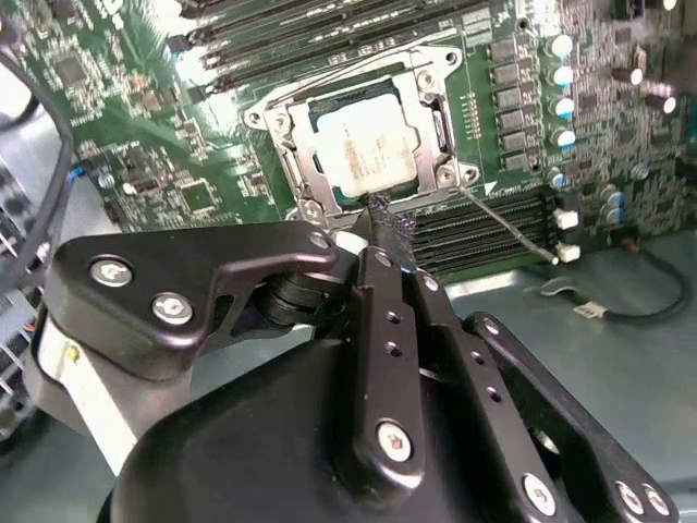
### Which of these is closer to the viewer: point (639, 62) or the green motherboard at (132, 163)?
point (639, 62)

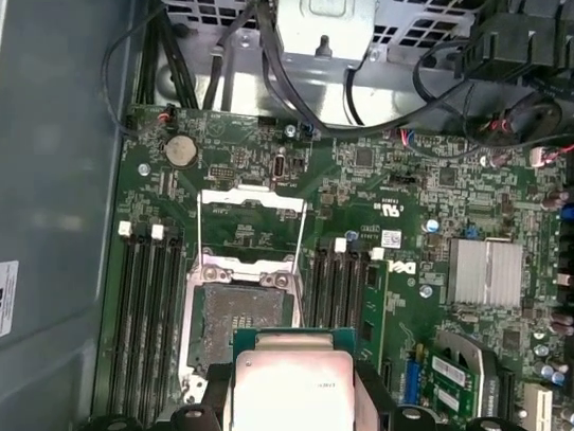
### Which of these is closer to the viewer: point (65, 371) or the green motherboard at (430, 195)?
point (65, 371)

